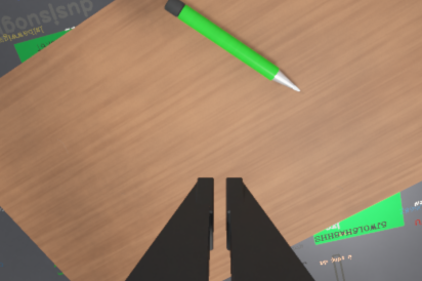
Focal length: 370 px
**How far must the jaws travel forward to reach the level of the pen near (226, 41) (cm)? A rough figure will do. Format: JSON**
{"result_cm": 10}

**sideways + vertical offset from gripper axis to the pen near (226, 41)
In cm, please. A rough figure will do. Format: JSON Count left and up as positive.**
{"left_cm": 0, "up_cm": 4}

